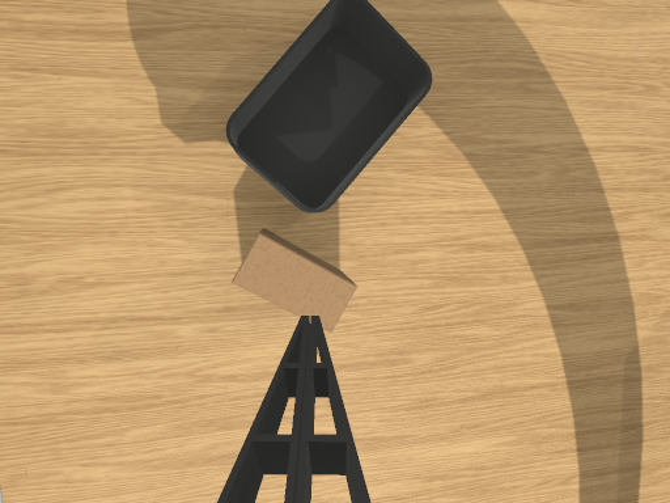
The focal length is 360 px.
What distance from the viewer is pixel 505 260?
0.911 feet

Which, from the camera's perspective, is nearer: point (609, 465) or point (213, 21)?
point (213, 21)

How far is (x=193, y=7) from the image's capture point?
226mm

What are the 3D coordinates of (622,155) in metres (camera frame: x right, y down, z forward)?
(0.224, -0.075, 0.284)

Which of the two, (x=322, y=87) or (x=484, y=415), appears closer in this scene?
(x=322, y=87)

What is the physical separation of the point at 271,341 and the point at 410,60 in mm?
203

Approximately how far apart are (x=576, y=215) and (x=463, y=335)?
12.8 centimetres

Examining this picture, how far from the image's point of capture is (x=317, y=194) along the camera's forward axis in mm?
247

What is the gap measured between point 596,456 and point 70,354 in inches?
16.37

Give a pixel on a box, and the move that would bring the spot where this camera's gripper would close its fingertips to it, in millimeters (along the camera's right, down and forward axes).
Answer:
(295, 279), offset (-12, -14, 57)

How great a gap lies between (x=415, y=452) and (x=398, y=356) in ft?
0.261

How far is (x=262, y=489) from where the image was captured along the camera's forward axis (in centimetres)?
26.7

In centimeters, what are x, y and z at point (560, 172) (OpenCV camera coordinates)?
(17.2, -6.0, 27.7)

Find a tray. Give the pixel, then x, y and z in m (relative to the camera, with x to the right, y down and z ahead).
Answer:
(329, 104), at (-0.004, -0.098, 0.242)

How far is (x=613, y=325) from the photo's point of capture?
29.9 cm

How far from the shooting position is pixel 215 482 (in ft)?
0.856

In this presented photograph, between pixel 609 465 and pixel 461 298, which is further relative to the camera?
pixel 609 465

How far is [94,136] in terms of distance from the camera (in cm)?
22.5

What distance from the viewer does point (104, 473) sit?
0.248 metres
